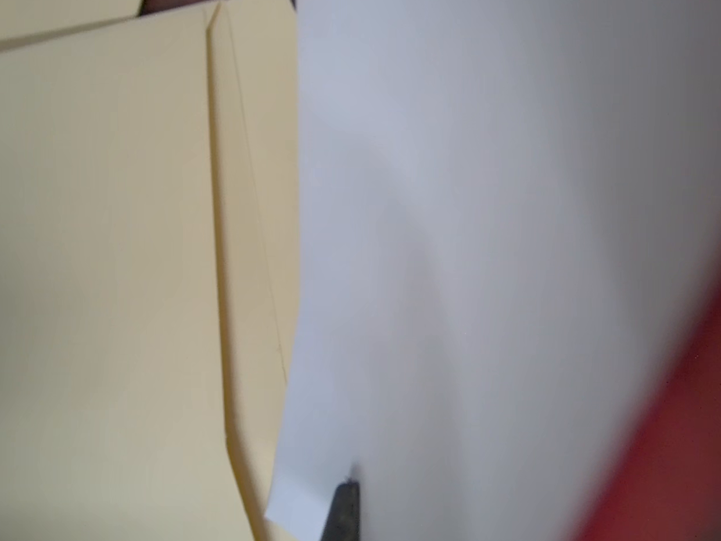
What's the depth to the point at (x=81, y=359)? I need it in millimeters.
It's about 132 mm away.
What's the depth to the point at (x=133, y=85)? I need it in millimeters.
It's about 113 mm away.
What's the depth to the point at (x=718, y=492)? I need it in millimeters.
It's about 82 mm away.
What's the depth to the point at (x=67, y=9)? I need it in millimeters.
It's about 117 mm away.
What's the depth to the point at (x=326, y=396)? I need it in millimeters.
It's about 102 mm away.
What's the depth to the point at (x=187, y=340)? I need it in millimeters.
It's about 117 mm away.
